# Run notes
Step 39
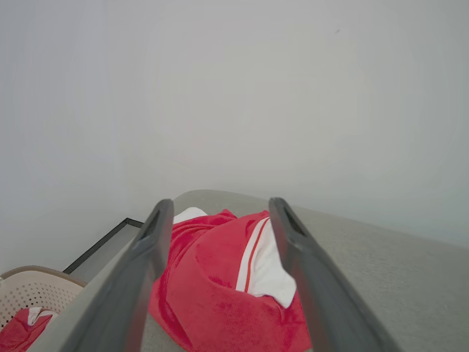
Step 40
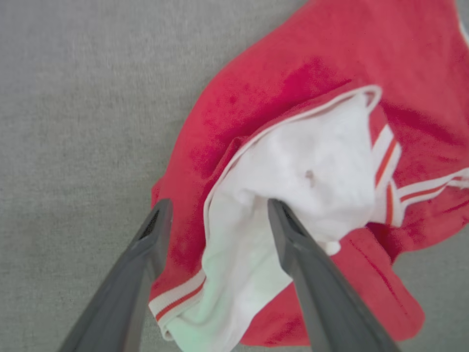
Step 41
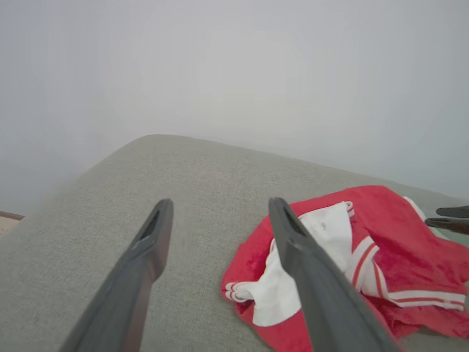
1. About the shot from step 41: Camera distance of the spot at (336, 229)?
215 mm.
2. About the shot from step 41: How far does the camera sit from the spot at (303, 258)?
74 mm.
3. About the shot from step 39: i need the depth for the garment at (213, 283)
227 mm.
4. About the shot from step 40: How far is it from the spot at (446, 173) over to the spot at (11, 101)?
306 mm.
